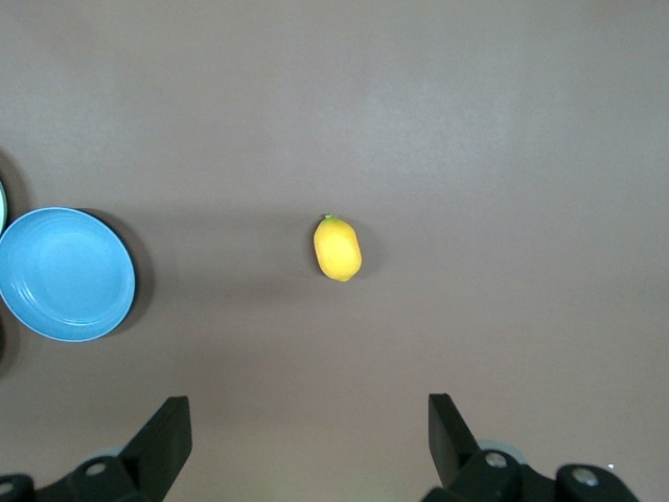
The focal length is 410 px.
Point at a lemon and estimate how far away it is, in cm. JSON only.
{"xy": [338, 249], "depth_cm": 53.1}
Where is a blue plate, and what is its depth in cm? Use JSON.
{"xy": [66, 275], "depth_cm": 58.7}
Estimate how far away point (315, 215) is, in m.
0.579
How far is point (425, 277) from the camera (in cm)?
59.6
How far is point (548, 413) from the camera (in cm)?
63.8
